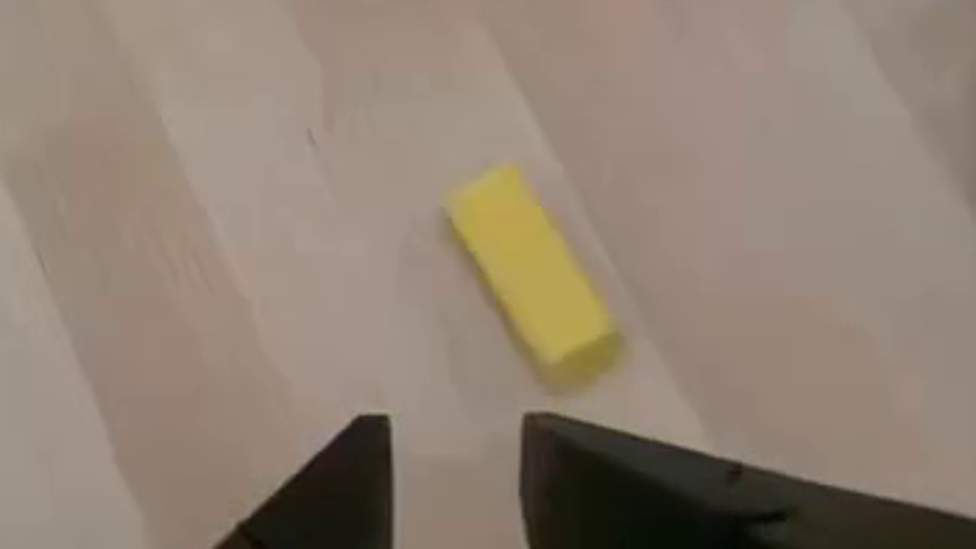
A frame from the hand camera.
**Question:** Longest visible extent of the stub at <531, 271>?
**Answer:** Roughly 6.1 centimetres.

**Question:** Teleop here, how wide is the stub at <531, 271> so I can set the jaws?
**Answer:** Roughly 2.4 centimetres.

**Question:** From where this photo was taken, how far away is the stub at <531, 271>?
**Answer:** Roughly 23.4 centimetres.

